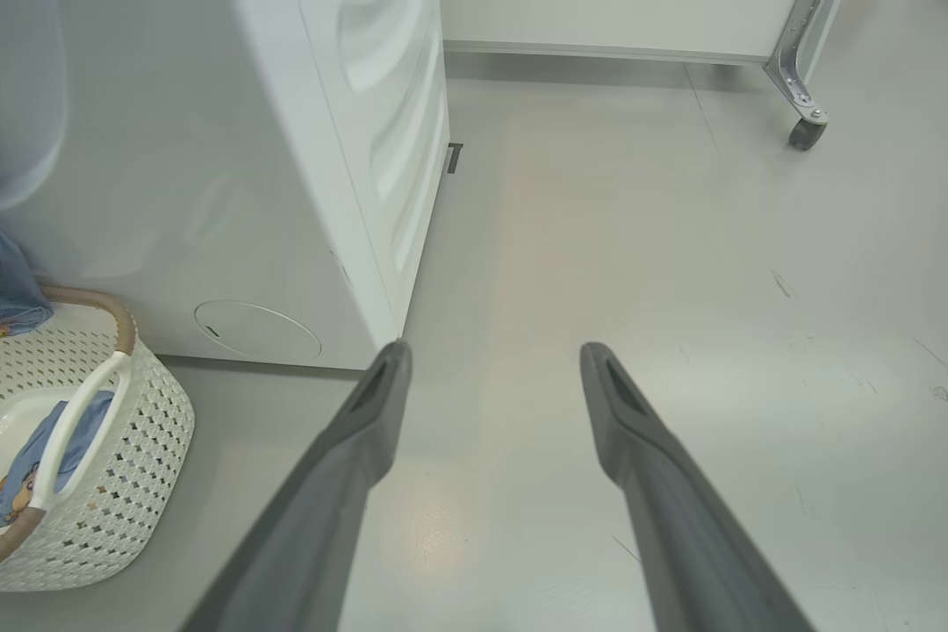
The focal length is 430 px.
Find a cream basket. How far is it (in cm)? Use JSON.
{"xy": [59, 534], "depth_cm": 28.4}
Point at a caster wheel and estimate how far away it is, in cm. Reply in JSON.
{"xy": [807, 130], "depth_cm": 69.9}
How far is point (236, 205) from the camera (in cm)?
27.8
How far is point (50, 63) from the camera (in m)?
0.214
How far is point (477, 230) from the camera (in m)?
0.631
